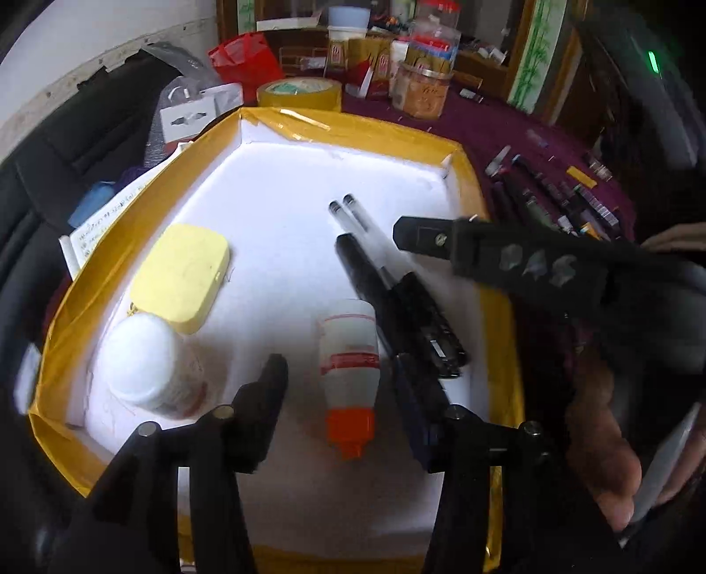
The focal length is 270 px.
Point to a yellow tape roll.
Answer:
(300, 93)

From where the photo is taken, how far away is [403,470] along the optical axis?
108 millimetres

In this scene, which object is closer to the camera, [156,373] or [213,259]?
[156,373]

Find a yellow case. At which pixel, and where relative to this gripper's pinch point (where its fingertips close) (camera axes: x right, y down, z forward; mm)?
(183, 276), offset (-84, -42, 0)

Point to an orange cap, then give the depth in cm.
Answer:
[351,424], 10.3 cm

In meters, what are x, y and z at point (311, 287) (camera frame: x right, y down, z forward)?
(-0.017, -0.002, 0.159)

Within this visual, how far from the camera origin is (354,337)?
4.67 inches

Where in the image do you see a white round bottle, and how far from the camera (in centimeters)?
(141, 362), 6.8 centimeters

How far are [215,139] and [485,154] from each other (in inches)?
13.01

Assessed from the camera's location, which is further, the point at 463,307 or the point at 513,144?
the point at 513,144

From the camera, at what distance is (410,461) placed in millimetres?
110

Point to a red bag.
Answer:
[245,60]

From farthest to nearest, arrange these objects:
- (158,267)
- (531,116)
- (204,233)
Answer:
(531,116) → (204,233) → (158,267)

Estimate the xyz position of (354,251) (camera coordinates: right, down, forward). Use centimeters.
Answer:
(0.9, -2.4, 16.6)

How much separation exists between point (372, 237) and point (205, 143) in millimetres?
165

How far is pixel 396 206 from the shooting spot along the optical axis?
0.21m

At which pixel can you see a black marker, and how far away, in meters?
[366, 278], 0.156 meters

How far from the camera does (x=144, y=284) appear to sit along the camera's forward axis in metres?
0.12

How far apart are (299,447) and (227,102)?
1.13 metres

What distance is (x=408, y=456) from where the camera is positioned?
0.11 m

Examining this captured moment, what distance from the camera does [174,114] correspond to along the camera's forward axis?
21.99 inches

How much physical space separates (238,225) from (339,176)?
10.0 cm

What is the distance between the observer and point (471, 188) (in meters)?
0.19
